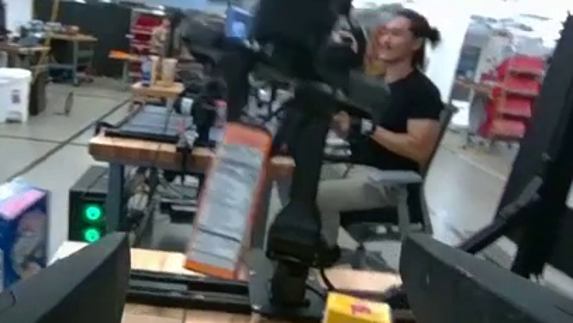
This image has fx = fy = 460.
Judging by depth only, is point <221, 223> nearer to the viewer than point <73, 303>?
nope
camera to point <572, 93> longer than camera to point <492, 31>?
nope
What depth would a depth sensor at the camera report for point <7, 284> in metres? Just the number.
0.293
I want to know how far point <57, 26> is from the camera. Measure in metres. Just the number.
5.388
